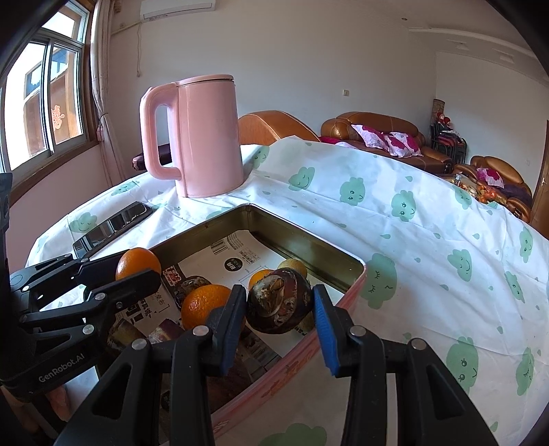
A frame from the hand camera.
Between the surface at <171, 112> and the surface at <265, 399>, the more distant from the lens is the surface at <171, 112>.
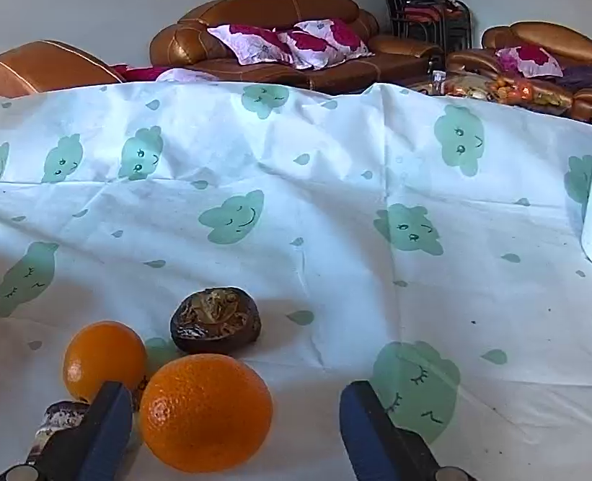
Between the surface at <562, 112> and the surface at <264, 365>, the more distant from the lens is the surface at <562, 112>.
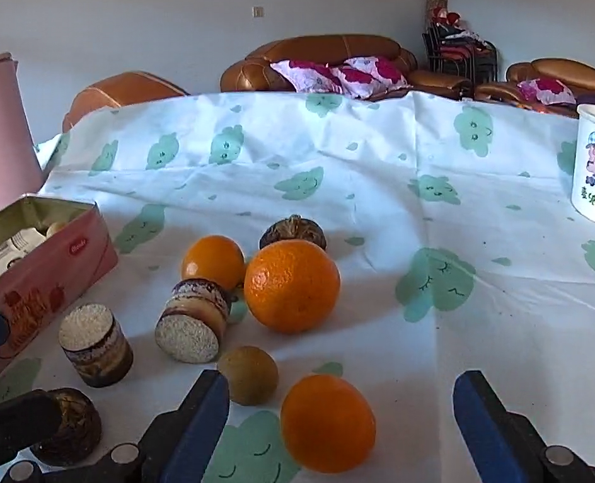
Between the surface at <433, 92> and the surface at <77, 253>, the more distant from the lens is the surface at <433, 92>.
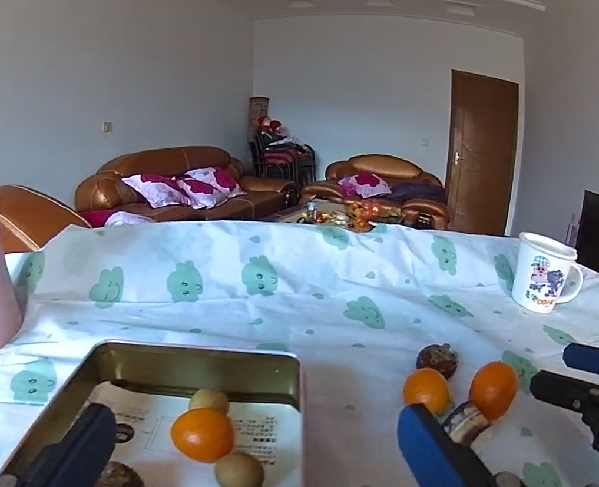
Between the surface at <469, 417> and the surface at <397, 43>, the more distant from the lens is the surface at <397, 43>.
